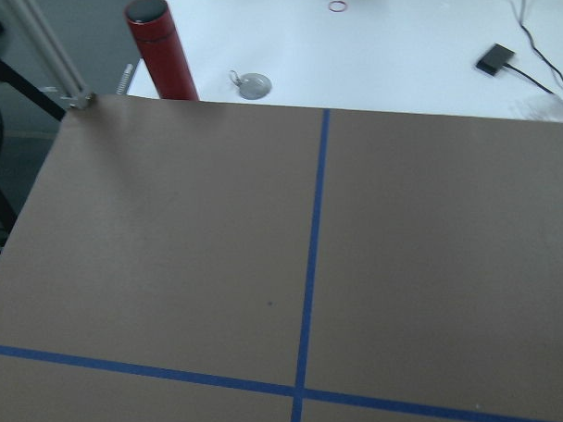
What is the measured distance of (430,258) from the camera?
1.692 ft

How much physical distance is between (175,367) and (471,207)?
40.7cm

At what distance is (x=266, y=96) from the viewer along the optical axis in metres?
0.811

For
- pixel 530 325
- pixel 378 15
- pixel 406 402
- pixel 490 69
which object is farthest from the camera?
pixel 378 15

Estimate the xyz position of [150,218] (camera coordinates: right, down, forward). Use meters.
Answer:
(-0.173, 0.010, 0.569)

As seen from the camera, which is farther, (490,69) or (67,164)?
(490,69)

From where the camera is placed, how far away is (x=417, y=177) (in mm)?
576

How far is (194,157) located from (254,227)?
0.476ft

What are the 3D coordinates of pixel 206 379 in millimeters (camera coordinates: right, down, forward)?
(-81, 182, 463)

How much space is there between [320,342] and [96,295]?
0.273 m

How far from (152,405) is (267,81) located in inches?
23.69

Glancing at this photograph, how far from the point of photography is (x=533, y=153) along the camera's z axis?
1.918 feet

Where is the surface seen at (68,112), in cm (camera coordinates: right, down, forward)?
(-33.0, -15.3, 67.1)

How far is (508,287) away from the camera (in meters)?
0.492

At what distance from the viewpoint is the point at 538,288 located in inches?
19.26

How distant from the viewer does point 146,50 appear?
2.036ft

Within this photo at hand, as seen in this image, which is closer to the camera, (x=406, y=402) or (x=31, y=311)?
(x=406, y=402)

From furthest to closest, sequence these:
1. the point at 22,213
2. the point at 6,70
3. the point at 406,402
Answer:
the point at 6,70 → the point at 22,213 → the point at 406,402

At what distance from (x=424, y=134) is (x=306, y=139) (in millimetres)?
167

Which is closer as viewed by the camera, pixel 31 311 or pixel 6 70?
pixel 31 311

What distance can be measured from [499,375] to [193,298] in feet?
1.131

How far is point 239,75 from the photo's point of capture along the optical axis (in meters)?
0.843

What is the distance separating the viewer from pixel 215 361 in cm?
47.1
